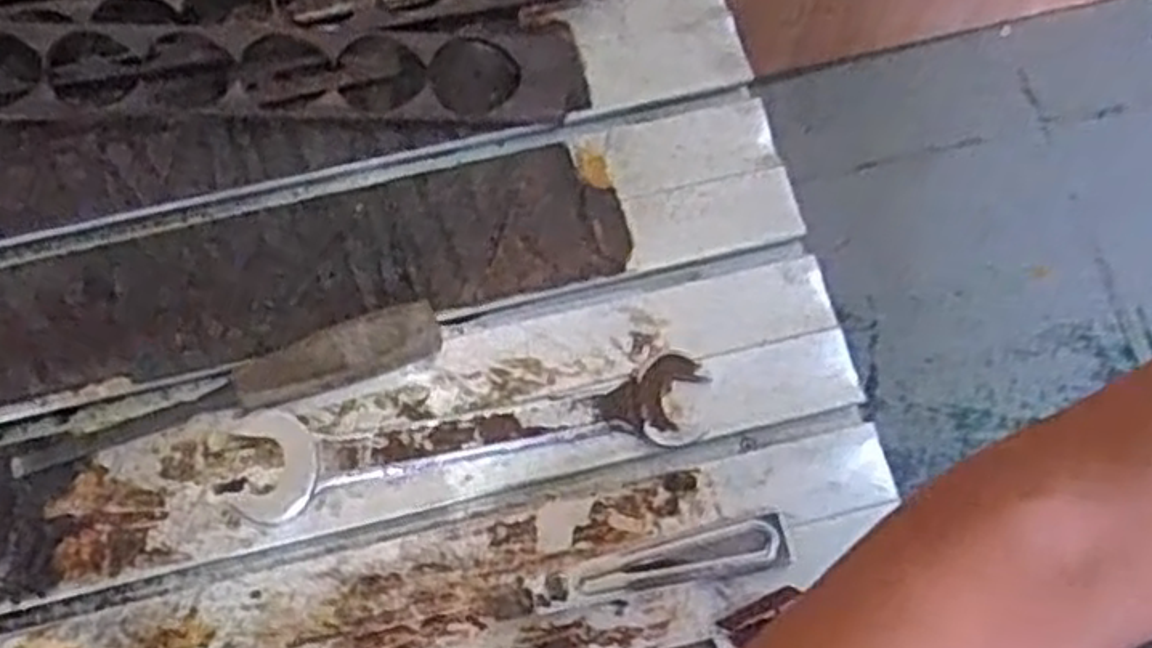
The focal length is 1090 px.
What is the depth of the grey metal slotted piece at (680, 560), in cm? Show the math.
Edges: (572, 589), (787, 537)
True size parallel to the image plane ≈ 11.4 cm
Size in pixels = √((787 - 572)² + (589 - 537)²) = 221 px
Depth = focal length × true size / size in pixels = 1090 × 11.4 / 221 = 56.2 cm
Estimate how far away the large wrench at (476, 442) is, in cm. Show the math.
Edges: (220, 486), (707, 383)
True size parallel to the image plane ≈ 26.3 cm
Size in pixels = √((707 - 220)² + (486 - 383)²) = 498 px
Depth = focal length × true size / size in pixels = 1090 × 26.3 / 498 = 57.6 cm
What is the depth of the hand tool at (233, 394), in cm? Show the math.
Edges: (11, 467), (441, 324)
True size parallel to the image plane ≈ 23.6 cm
Size in pixels = √((441 - 11)² + (467 - 324)²) = 453 px
Depth = focal length × true size / size in pixels = 1090 × 23.6 / 453 = 56.8 cm
